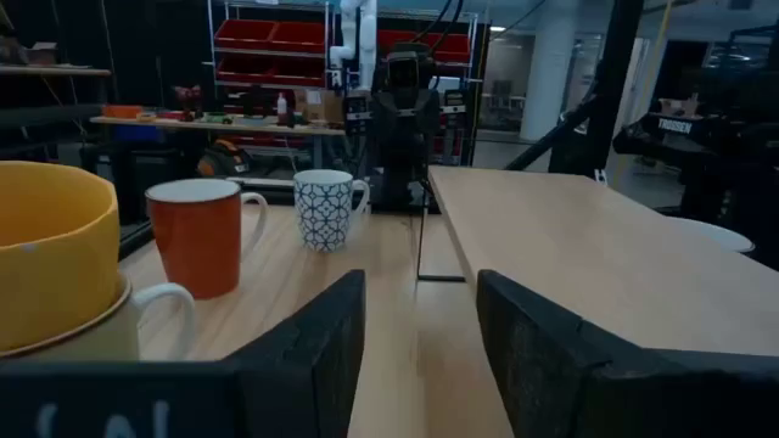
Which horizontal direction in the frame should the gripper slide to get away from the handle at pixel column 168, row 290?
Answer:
Right.
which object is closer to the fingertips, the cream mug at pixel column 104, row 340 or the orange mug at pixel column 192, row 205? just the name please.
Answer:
The cream mug.
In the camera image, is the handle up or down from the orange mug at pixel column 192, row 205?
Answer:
Down.
